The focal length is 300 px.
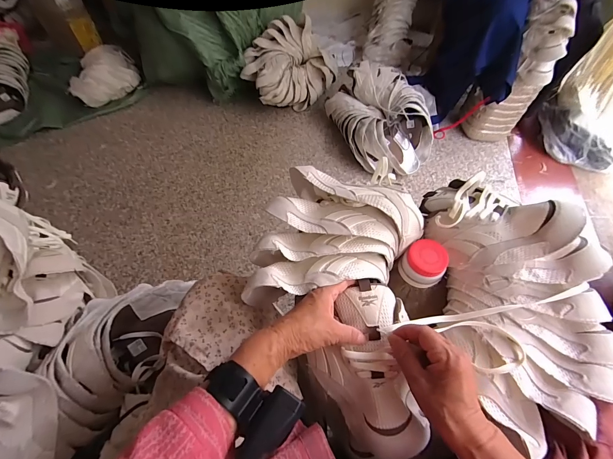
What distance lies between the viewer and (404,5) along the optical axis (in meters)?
1.366

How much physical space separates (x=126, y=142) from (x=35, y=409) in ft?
3.196

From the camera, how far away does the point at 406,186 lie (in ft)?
3.521

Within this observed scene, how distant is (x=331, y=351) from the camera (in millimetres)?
394

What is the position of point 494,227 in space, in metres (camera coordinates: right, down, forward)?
(0.267, -0.003, 0.426)

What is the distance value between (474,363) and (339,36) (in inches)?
74.74

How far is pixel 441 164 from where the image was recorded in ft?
3.714

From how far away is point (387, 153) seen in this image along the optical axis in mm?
1019

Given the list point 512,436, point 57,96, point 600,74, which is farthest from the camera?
point 57,96

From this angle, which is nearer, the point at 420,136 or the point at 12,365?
the point at 12,365

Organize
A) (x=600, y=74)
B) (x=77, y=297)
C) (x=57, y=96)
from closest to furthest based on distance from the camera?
(x=77, y=297)
(x=600, y=74)
(x=57, y=96)

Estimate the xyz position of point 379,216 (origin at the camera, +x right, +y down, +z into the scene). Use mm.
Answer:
(104, -19, 429)

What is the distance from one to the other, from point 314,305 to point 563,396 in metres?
0.292

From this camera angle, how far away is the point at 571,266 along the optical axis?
1.285ft

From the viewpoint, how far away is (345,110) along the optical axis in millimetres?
1114

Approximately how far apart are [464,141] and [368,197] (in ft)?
3.263

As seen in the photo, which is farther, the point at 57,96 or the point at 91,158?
the point at 57,96

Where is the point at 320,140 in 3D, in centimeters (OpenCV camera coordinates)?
(5.5, -35.4, 118.8)

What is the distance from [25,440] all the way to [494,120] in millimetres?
1475

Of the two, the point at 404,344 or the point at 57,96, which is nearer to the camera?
the point at 404,344

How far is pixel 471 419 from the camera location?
290 mm

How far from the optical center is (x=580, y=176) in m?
1.139

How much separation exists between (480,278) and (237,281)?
35.0 cm
